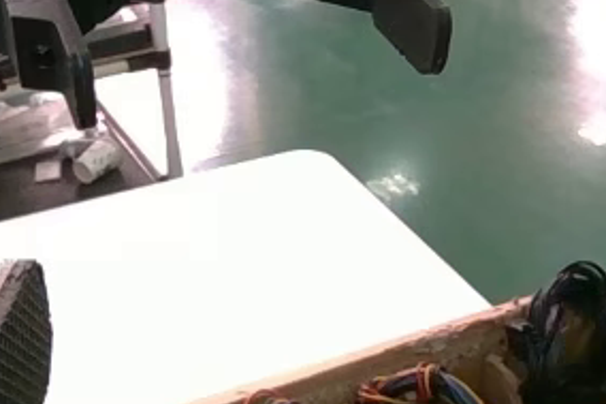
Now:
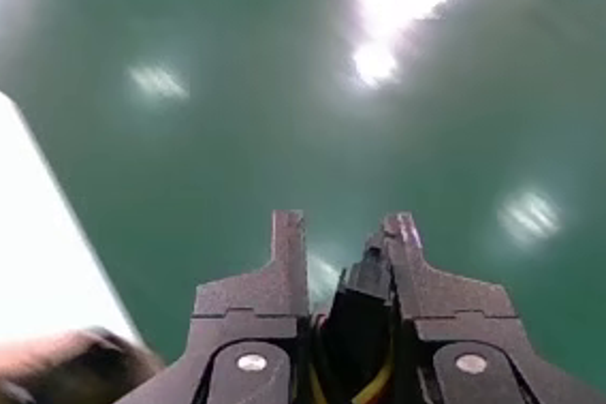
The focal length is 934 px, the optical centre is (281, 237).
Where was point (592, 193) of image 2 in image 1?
out of view
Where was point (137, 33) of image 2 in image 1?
[383, 116]
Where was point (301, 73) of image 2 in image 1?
[554, 120]
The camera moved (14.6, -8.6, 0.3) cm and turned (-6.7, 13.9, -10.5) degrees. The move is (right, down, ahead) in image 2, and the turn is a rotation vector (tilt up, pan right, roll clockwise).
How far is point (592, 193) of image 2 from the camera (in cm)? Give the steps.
Same point in image 1: out of view, so can't triangulate
Depth: about 270.4 cm
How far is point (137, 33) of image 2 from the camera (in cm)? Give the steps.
Same point in image 1: (383, 116)
Lens distortion: small
Without the rotation = (383, 116) rotated by (6.7, -13.9, 10.5) degrees = (187, 3)
Parallax in x = 187 - 137 = 50 px
Pixels from centre = 187 - 281 = -94 px
Depth = (focal length * move right - pixels from centre * move ahead) / parallax = (934 * 14.6 - (-94) * 0.3) / 50 = (13636.4 - (-28.2)) / 50 = 13664.6 / 50 = 273.3 cm
